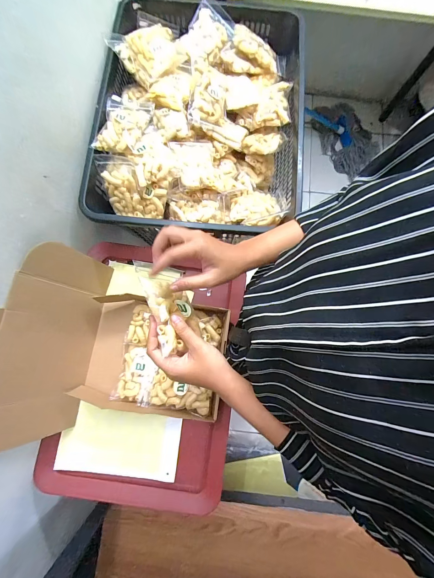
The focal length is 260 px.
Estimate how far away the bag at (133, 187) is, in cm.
51.4
